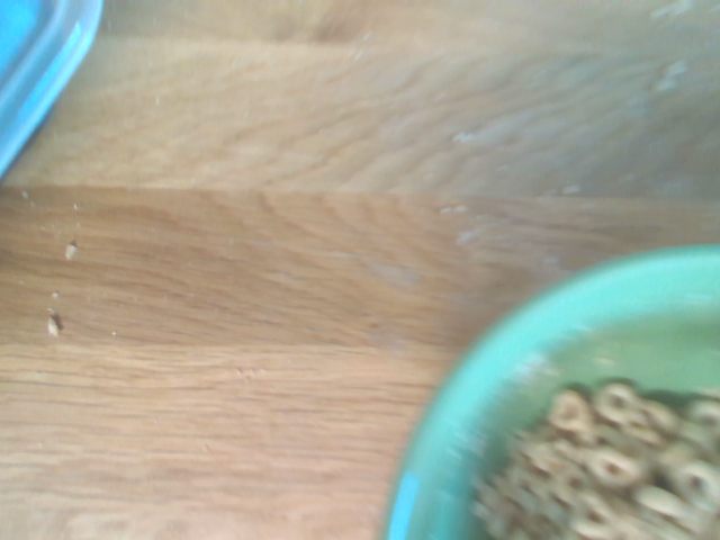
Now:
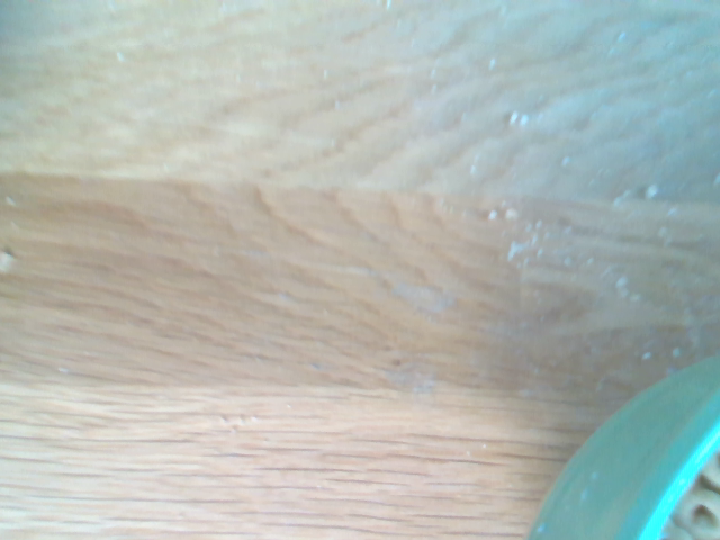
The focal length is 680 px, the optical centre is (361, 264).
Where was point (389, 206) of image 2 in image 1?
[365, 205]
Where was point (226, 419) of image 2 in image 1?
[241, 370]
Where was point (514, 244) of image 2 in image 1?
[464, 232]
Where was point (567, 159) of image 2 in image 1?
[502, 166]
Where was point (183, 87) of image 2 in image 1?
[207, 120]
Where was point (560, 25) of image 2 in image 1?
[492, 66]
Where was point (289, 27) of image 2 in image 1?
[285, 74]
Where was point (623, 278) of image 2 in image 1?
[552, 257]
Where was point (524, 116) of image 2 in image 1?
[468, 135]
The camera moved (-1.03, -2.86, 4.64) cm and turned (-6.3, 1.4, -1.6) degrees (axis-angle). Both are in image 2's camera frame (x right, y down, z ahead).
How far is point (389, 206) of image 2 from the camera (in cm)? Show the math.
Same point in image 1: (365, 205)
Lens distortion: small
Without the rotation = (365, 205) rotated by (6.3, -1.4, 1.6) degrees = (351, 129)
Parallax in y = 129 - 206 = -77 px
Pixels from centre = 129 - 264 = -135 px
Depth = (focal length * move down - pixels from centre * move ahead) / parallax = (680 * (-2.86) - (-135) * 4.64) / (-77) = (-1944.8 - (-626.4)) / (-77) = -1318.4 / (-77) = 17.1 cm
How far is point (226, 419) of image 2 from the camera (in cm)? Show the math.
Same point in image 1: (241, 370)
Lens distortion: small
Without the rotation = (241, 370) rotated by (6.3, -1.4, 1.6) degrees = (223, 291)
Parallax in y = 291 - 419 = -128 px
Pixels from centre = 291 - 264 = 27 px
Depth = (focal length * move down - pixels from centre * move ahead) / parallax = (680 * (-2.86) - 27 * 4.64) / (-128) = (-1944.8 - 125.28) / (-128) = -2070.08 / (-128) = 16.2 cm
